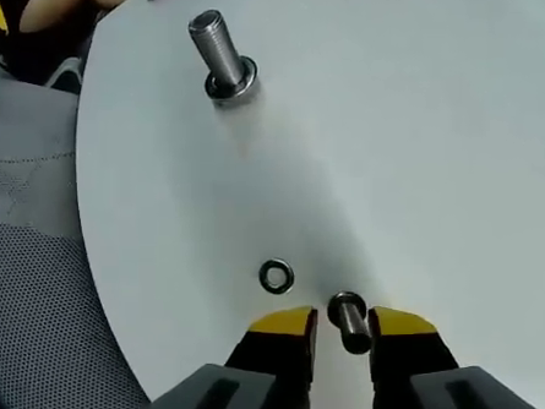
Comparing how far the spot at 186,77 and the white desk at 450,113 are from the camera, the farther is the spot at 186,77.
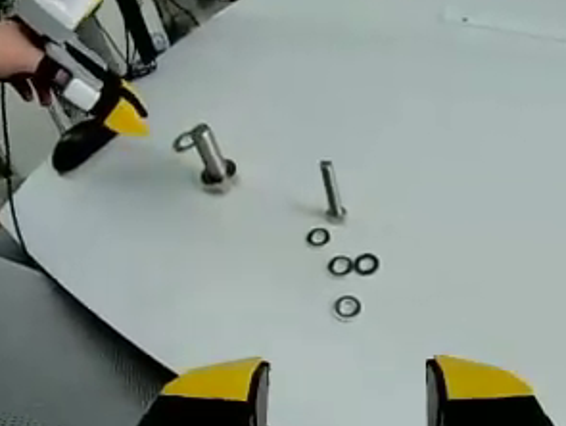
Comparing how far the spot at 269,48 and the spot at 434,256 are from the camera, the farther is the spot at 269,48.
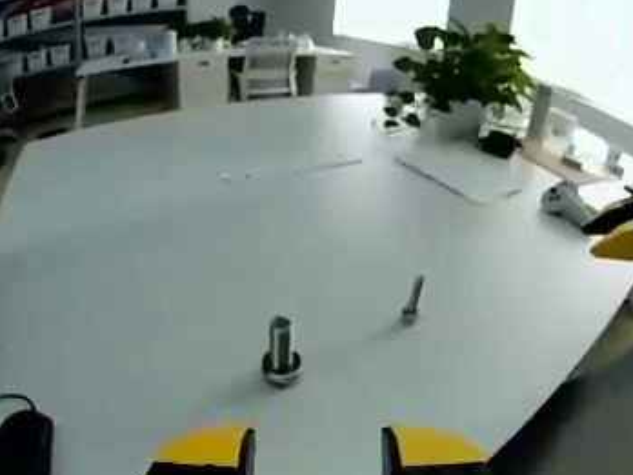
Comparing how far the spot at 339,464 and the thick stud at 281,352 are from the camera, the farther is the thick stud at 281,352.
